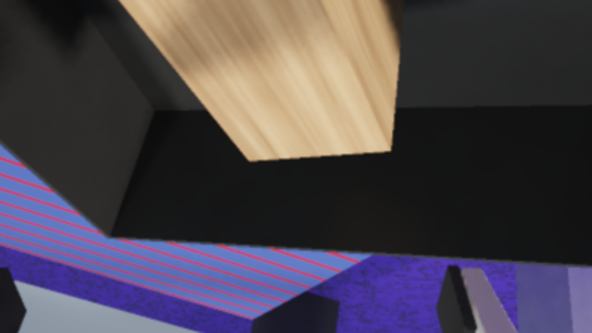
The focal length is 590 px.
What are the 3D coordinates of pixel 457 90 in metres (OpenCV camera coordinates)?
(0.069, -0.033, 0.254)

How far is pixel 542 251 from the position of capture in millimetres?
221

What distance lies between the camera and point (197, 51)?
152 millimetres

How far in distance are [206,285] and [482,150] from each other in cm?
36.7

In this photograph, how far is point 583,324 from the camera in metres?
1.56

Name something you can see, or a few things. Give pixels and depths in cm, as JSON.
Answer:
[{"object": "bin", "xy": [500, 63], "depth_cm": 23.5}, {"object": "block", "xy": [273, 6], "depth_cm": 13.4}]

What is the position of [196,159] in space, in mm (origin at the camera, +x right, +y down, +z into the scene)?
(-48, -4, 283)

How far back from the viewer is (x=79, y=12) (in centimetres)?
24.6

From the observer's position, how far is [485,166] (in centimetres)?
24.5

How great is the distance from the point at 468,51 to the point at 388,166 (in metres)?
0.06

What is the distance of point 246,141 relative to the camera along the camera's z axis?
7.33 inches

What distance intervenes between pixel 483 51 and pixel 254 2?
0.421ft

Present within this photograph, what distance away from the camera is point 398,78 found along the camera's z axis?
25.3cm

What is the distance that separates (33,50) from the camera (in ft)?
0.72
